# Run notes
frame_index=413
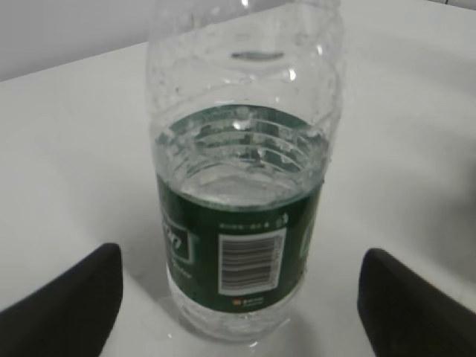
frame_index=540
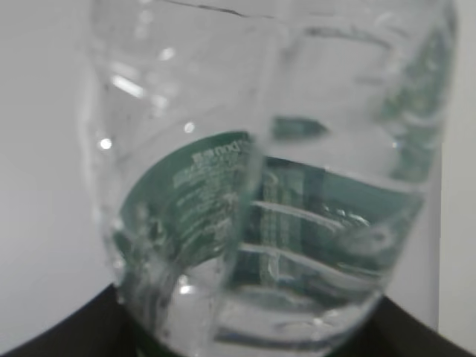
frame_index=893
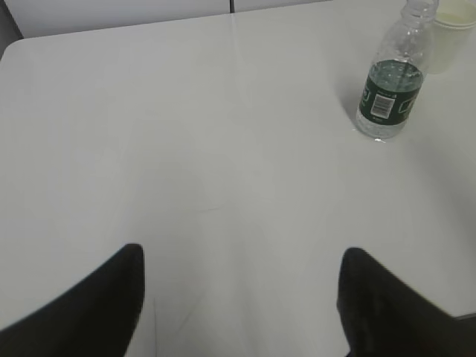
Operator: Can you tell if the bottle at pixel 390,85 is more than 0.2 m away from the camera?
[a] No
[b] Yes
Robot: b
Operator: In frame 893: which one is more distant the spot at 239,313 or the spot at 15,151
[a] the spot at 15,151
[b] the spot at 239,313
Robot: a
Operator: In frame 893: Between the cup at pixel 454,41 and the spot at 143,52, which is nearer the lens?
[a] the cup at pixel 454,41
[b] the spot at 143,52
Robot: a
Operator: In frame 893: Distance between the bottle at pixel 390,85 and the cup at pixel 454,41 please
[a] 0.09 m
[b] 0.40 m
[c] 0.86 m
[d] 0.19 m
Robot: d
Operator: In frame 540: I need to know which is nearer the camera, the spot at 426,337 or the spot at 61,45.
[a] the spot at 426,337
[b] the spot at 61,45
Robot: a
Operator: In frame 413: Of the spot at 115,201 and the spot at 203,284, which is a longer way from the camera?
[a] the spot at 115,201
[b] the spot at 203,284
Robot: a
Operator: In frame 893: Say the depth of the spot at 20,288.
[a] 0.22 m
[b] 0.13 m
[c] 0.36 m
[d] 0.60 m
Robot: c
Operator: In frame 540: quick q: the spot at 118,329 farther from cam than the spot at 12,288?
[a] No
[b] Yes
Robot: a
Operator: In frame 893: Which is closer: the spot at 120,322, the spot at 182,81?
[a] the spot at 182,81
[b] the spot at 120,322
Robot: b
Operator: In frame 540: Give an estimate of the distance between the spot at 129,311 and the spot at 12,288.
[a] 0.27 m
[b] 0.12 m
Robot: a
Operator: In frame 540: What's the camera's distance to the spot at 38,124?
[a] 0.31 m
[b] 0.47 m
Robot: a
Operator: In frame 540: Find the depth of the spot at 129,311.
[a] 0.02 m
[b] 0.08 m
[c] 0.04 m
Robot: b
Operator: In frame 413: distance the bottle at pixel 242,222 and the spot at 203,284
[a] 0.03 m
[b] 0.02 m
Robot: a
